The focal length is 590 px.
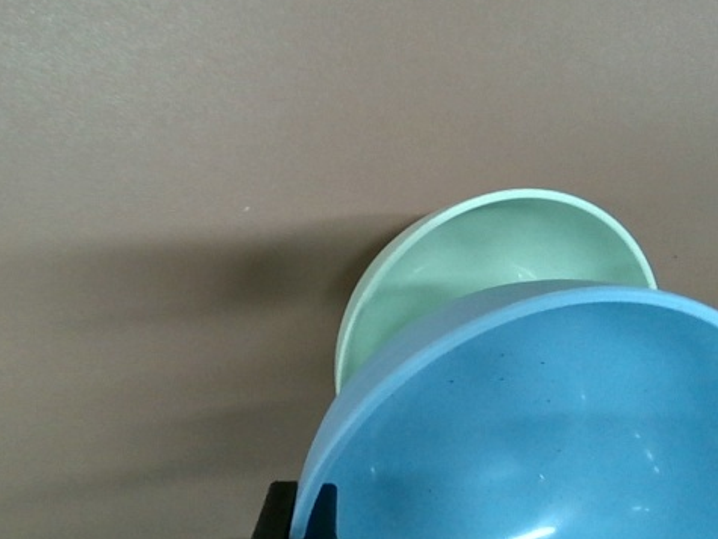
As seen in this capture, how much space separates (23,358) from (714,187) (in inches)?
12.82

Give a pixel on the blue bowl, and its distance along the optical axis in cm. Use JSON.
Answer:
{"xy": [570, 465], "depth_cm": 17.9}

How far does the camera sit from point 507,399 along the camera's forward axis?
0.178 meters

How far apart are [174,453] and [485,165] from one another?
0.183 meters

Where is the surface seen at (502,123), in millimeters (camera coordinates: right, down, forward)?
(62, -63, 259)

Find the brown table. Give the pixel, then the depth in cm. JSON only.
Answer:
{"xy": [91, 156], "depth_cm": 21.2}

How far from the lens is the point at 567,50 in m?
0.261

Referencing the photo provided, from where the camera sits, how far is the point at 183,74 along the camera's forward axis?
0.217m

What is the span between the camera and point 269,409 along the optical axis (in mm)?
252

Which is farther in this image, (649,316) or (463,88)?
(463,88)

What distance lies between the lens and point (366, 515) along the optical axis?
0.172m

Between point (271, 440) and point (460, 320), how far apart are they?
152 millimetres

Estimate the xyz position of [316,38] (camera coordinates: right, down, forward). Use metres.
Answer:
(-0.016, -0.089, 0.228)

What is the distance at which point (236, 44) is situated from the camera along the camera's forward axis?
220 mm

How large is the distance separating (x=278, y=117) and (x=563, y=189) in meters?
0.134

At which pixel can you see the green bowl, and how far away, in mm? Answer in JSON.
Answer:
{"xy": [492, 264], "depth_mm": 245}

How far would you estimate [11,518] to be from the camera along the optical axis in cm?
22.8

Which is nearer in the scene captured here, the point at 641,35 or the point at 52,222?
the point at 52,222

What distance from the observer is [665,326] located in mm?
154
